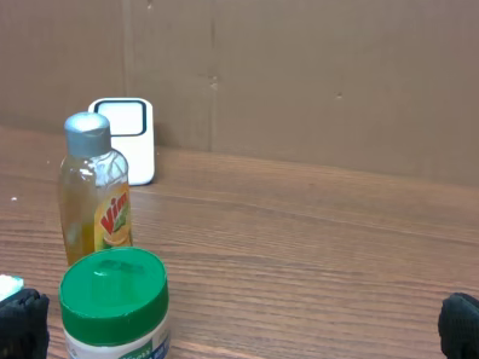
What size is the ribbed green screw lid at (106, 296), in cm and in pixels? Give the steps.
True span ~ 6.3 cm
Edges: (59, 296), (167, 296)
Apparent span = 167 - 59 = 108 px
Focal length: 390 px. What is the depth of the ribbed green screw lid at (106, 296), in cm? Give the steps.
Depth = focal length * true span / apparent span = 390 * 6.3 / 108 = 22.8 cm
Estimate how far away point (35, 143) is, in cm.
64.6
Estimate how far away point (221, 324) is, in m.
0.325
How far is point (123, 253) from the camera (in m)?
0.272
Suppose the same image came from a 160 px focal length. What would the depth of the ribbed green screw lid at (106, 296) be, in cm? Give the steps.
Depth = focal length * true span / apparent span = 160 * 6.3 / 108 = 9.3 cm
